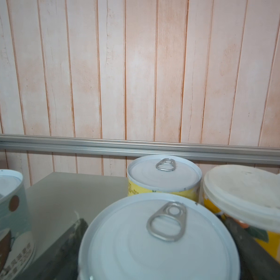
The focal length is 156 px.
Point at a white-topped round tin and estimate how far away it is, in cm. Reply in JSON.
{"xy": [126, 254], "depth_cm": 6.9}
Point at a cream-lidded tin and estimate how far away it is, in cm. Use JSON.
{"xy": [257, 194], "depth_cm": 9.8}
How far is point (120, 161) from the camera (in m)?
0.42
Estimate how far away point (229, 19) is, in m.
0.33
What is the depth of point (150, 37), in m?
0.36
